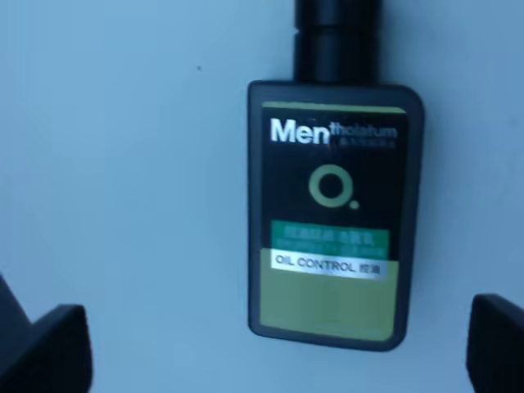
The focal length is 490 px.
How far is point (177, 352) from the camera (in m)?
0.256
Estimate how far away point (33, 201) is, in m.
0.245
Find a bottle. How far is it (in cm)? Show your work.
Position in the image: (332, 213)
Edge pixels: (249, 175), (419, 175)
Apparent size = 419 - 249 = 170 px
True size: about 5.9 cm
Depth = focal length * true size / apparent size = 490 * 5.9 / 170 = 17.0 cm
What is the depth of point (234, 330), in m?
0.245
